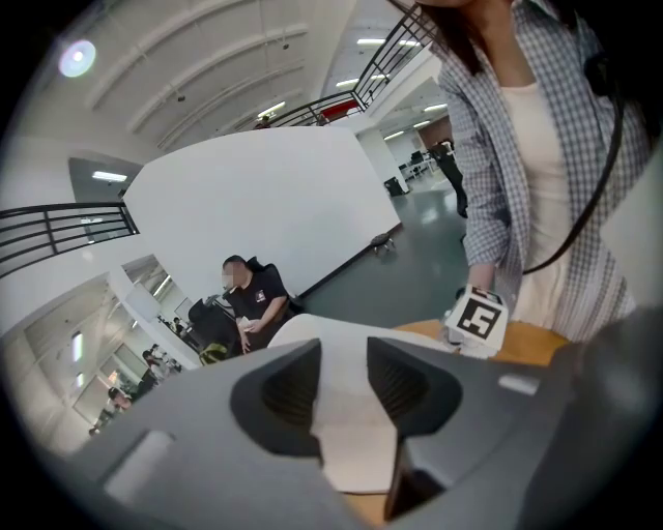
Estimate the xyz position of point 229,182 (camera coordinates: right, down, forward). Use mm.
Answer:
(-1418, -1081, 1688)

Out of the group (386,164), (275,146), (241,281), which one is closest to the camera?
(241,281)

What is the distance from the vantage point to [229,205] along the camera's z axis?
176.2 centimetres

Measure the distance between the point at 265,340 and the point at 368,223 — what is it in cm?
219.7

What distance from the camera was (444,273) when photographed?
1449 millimetres

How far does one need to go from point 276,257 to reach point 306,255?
0.440 m

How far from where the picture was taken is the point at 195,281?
5.843 ft

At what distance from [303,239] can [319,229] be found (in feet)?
0.950

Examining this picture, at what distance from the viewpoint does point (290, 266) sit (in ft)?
7.411

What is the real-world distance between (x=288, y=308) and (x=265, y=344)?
0.341 m

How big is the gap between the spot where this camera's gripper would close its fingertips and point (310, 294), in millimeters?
2476

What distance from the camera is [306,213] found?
2.144m

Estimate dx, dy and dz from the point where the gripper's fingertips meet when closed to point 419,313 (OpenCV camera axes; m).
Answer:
(0.734, 0.390, 1.176)

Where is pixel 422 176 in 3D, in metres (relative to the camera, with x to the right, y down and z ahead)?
(2.901, -3.001, 4.533)

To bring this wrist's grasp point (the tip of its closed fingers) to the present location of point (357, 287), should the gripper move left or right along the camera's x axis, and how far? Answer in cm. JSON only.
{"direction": "right", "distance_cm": 27.5}

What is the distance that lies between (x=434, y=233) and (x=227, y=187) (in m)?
2.971

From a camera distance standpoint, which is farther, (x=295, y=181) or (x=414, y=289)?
(x=295, y=181)

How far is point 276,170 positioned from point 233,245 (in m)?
1.181

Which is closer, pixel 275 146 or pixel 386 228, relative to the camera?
pixel 275 146

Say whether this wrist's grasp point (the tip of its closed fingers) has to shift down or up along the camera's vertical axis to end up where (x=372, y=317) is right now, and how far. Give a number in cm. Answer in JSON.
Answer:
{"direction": "down", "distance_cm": 49.7}

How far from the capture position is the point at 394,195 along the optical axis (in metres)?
4.371

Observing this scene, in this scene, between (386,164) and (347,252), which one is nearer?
(347,252)

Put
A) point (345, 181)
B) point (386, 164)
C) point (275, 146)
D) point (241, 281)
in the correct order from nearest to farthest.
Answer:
point (241, 281) → point (275, 146) → point (345, 181) → point (386, 164)

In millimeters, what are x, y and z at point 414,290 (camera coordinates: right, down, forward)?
(812, 273, 1520)

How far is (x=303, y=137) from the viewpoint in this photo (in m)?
1.834

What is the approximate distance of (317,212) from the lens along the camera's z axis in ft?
7.205

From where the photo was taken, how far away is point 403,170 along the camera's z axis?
4.369 meters
